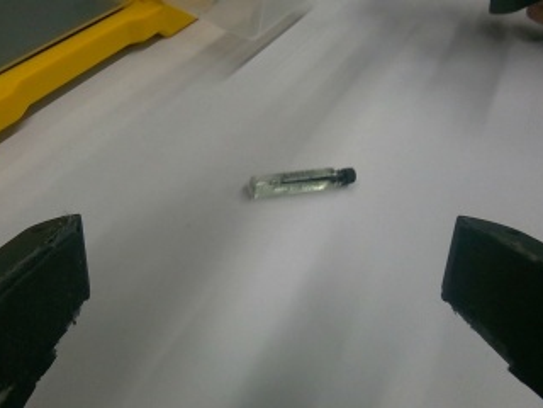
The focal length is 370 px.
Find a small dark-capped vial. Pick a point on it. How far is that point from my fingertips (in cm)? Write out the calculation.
Where the fingertips would meet: at (264, 228), depth ≈ 11.4 cm
Small dark-capped vial: at (291, 182), depth ≈ 17.6 cm
Forward = object depth - fingertip depth = 17.6 - 11.4 = 6.2 cm
Right of the fingertips ≈ 1.8 cm
Down from the fingertips ≈ -1.8 cm
Straight-line distance = √(forward² + right² + down²) = √(6.2² + 1.8² + (-1.8)²) = 6.7 cm
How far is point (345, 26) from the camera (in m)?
0.281
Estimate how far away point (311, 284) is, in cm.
15.4
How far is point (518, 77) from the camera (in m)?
0.262
